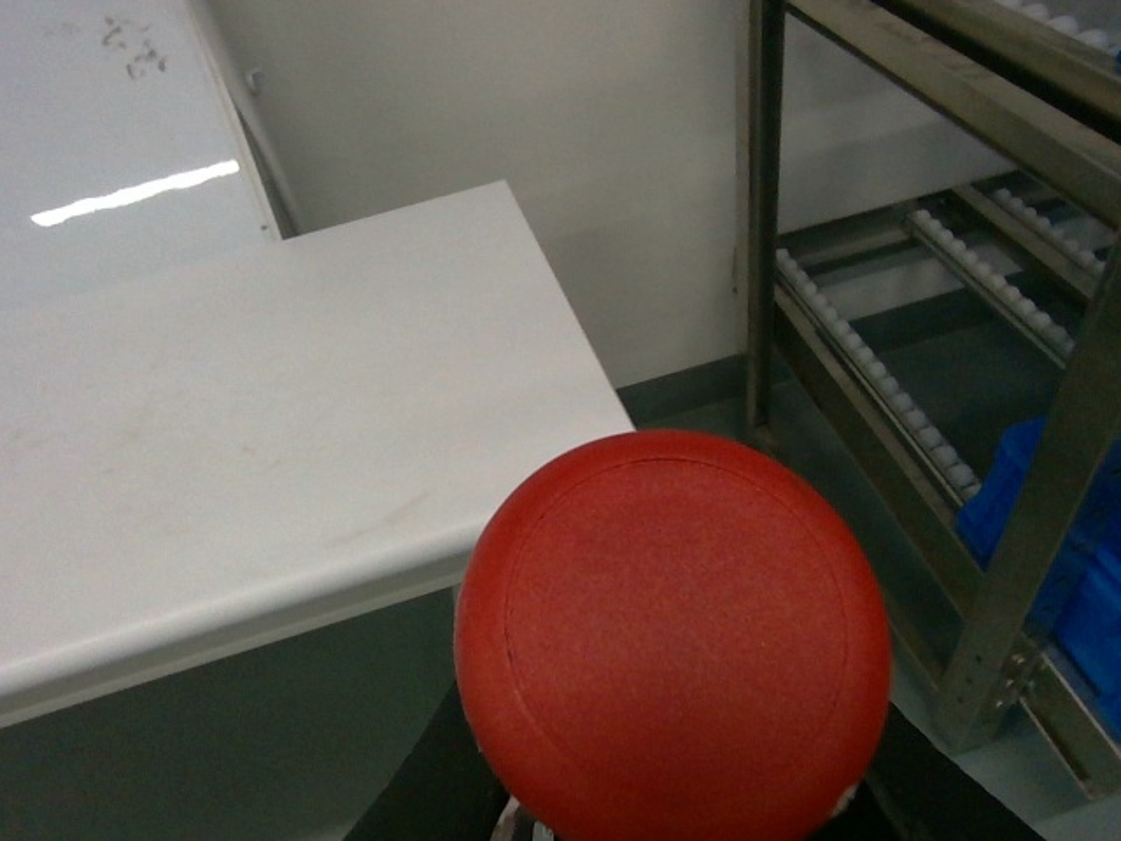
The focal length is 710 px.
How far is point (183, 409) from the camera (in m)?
0.540
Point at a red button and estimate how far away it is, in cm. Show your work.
Pixel: (675, 640)
Endpoints: (454, 635), (888, 635)
Span in the image = 888 - 454 = 434 px
True span ≈ 4.0 cm
Distance from the camera = focal length * true span / span in the image = 710 * 4.0 / 434 = 6.5 cm
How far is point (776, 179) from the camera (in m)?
1.026
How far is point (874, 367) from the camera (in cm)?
109.5
